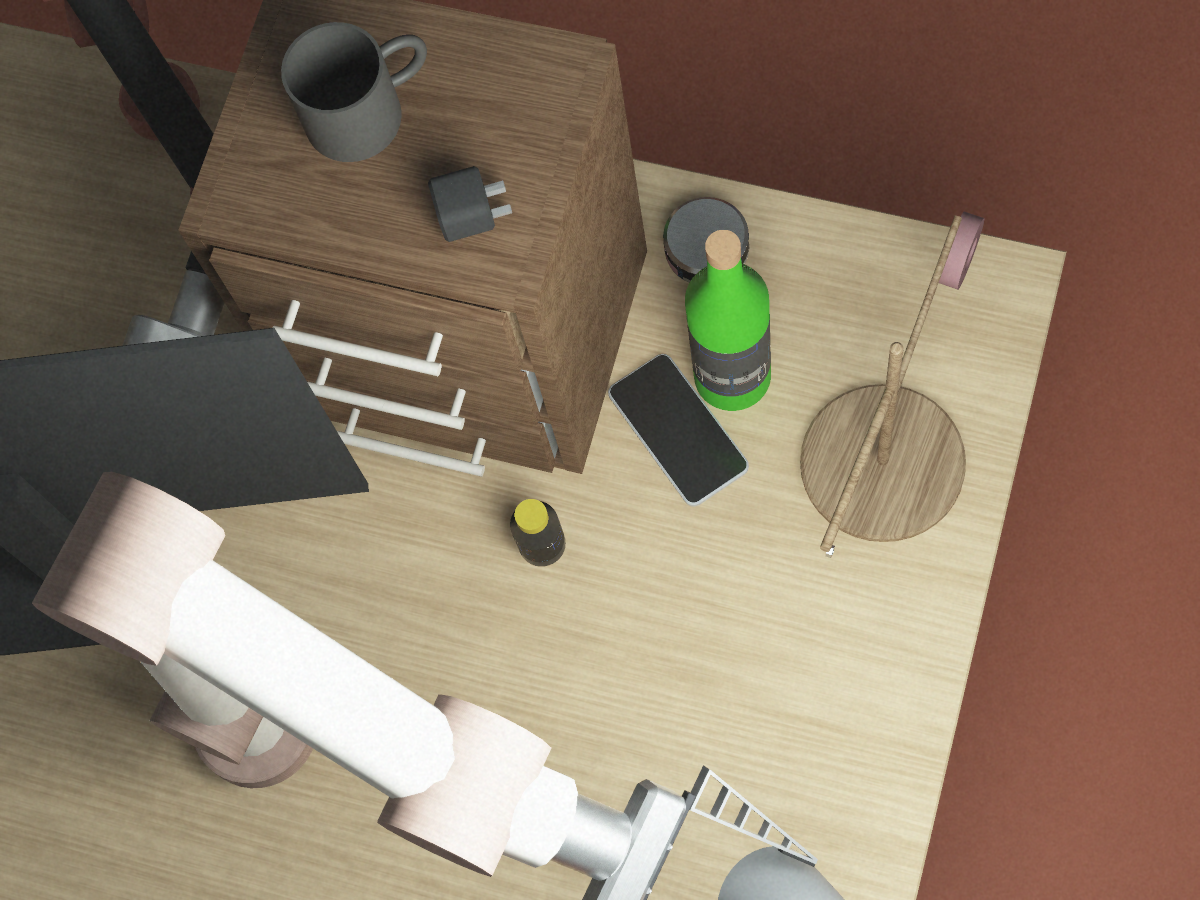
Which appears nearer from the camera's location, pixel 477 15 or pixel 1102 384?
pixel 477 15

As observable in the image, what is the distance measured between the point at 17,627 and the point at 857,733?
0.812 meters

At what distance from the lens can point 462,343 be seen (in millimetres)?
1747

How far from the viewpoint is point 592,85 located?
1723mm

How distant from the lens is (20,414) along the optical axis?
167.3 centimetres

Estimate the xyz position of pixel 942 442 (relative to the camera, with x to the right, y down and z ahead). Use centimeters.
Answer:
(32.8, -0.7, 200.9)

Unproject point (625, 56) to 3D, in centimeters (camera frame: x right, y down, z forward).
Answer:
(3.8, -58.8, 313.6)

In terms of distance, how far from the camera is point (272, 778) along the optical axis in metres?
1.942

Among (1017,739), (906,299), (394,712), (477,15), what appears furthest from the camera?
(1017,739)

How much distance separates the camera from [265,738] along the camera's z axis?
1.914 meters

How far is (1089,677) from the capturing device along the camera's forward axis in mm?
2768

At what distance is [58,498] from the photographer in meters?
1.866

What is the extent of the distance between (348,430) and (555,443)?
0.650 feet

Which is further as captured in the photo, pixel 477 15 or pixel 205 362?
pixel 477 15

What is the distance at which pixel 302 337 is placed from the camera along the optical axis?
1746 millimetres

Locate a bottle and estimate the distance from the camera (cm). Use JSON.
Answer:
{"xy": [537, 532], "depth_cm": 194.2}

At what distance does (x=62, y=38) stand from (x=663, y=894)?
1117 mm

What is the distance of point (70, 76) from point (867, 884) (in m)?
1.183
